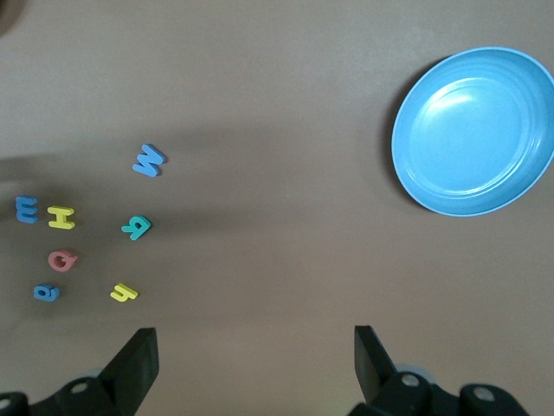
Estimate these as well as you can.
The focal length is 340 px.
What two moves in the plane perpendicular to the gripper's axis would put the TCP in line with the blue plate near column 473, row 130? 255 millimeters right and 128 millimeters up
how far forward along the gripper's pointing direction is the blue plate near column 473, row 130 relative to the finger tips Approx. 262 millimeters
